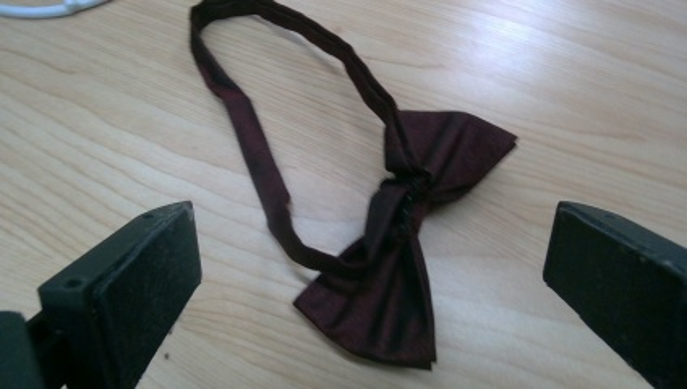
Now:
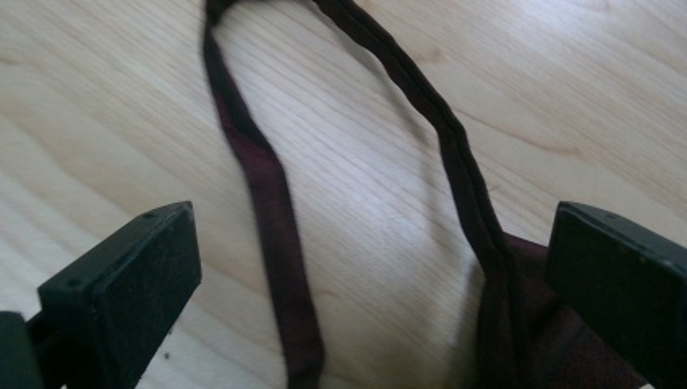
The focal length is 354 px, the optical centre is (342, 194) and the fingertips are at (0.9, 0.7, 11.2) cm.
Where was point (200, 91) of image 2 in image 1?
[192, 70]
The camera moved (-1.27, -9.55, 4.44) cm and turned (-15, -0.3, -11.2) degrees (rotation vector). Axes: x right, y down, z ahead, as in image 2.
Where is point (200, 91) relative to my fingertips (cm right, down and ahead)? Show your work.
Same point in image 1: (192, 70)
Lens distortion: small
Corrected for the turn = (192, 70) rotated by (15, 0.3, 11.2) degrees = (212, -80)
Shift in y = -80 - 91 = -171 px
Pixels from centre = -80 - 194 = -274 px
Depth = (focal length * move down - pixels from centre * move ahead) / shift = (354 * (-9.55) - (-274) * 4.44) / (-171) = (-3380.7 - (-1216.56)) / (-171) = -2164.14 / (-171) = 12.7 cm
Right of the camera = (x - centre x) * depth / focal length = (200 - 342) * 12.7 / 354 = -5.1 cm
Down from the camera = (y - centre y) * depth / focal length = (91 - 194) * 12.7 / 354 = -3.7 cm
From the fingertips = (right, down, depth) - fingertips = (-5.1, -3.7, 12.7) - (0.9, 0.7, 11.2) = (-6.0, -4.4, 1.5) cm
Would the fingertips close on that exact spot? no
